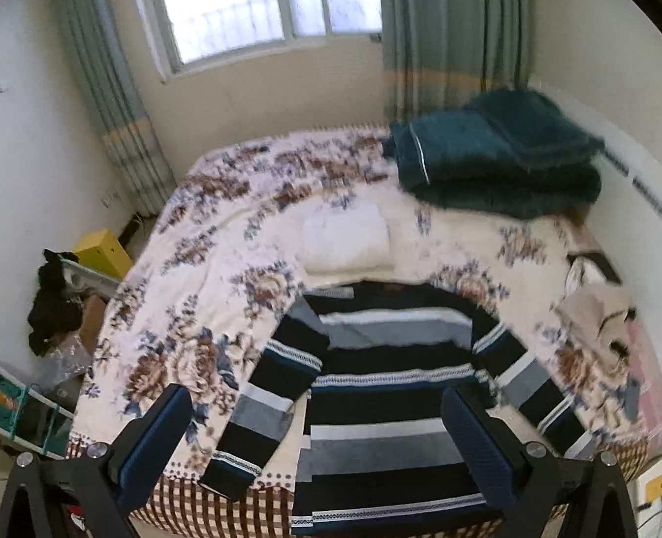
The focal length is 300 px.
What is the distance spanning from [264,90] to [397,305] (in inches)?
57.88

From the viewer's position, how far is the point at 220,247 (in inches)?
37.06

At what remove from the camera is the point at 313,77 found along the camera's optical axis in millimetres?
1452

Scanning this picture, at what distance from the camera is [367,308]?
73.5cm

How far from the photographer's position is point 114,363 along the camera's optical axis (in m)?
0.665

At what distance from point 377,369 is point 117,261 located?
1584mm

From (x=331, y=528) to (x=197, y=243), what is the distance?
36.75 inches

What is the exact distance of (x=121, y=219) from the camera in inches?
69.14

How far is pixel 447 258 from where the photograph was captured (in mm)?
840

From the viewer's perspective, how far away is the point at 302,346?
668mm

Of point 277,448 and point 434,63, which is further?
point 434,63

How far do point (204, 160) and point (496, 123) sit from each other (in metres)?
1.388

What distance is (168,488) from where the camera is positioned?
1.445 ft

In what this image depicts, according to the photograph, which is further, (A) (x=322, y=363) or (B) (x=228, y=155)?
(B) (x=228, y=155)

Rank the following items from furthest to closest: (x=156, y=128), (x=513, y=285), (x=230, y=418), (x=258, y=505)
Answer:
(x=156, y=128) > (x=513, y=285) > (x=230, y=418) > (x=258, y=505)

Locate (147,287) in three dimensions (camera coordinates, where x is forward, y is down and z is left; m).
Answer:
(0.853, 0.048, 0.599)

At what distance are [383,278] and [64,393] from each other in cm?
144.5

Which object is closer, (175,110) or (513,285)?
(513,285)

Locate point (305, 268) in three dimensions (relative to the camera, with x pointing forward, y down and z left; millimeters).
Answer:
(836, -3, 70)

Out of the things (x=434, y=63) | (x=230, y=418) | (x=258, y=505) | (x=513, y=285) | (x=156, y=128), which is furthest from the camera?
(x=156, y=128)

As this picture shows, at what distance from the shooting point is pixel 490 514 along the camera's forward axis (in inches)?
14.46

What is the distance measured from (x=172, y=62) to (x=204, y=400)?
1972 millimetres

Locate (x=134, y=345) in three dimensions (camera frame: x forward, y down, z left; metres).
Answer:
(0.701, 0.208, 0.561)
